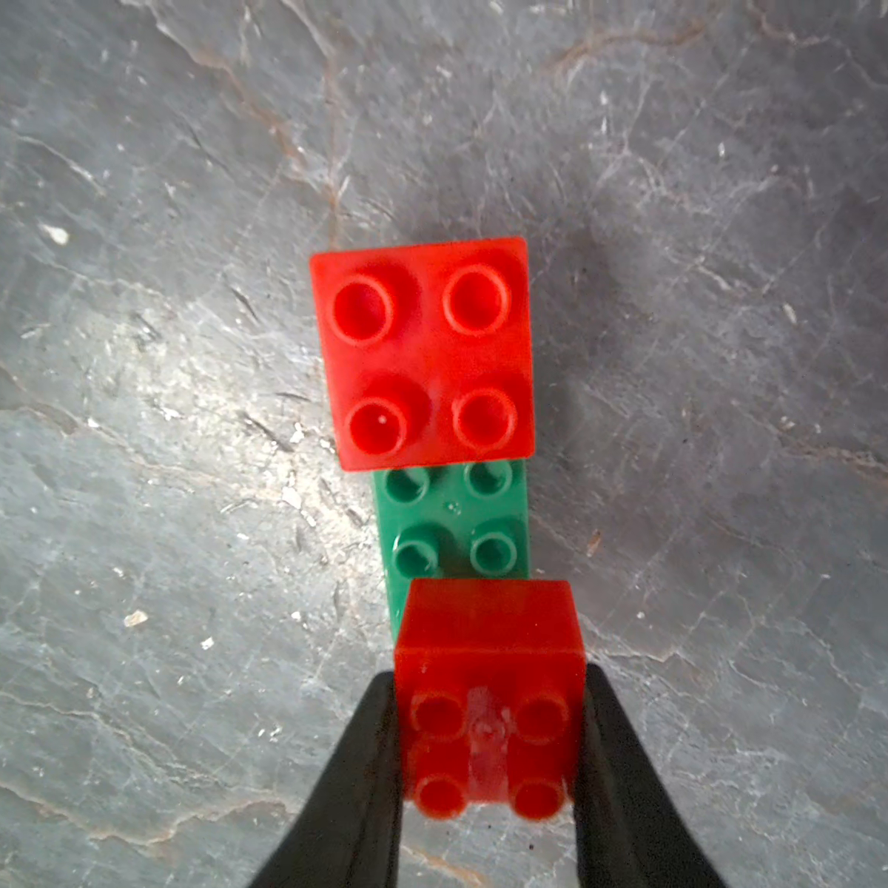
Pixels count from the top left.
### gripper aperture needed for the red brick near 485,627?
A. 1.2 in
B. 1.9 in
A

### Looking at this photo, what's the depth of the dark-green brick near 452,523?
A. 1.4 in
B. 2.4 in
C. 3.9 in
C

